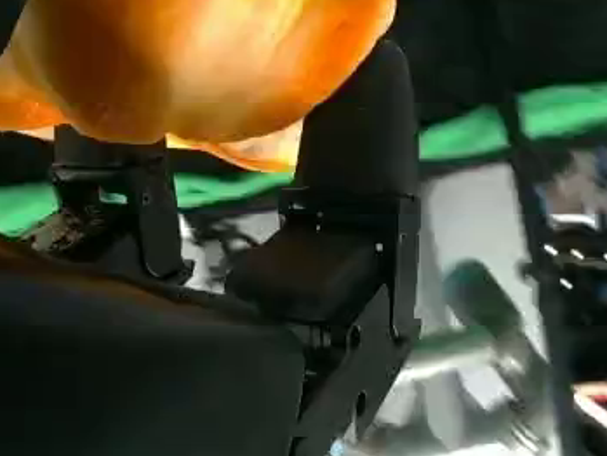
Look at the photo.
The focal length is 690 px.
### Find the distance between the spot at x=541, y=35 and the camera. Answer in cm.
71.2 cm.

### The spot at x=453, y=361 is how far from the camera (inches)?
46.9 in.

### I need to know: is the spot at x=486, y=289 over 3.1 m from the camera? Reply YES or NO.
NO.

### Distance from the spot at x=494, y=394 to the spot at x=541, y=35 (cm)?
88.0 cm.

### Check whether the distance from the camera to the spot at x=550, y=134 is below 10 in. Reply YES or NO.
NO.

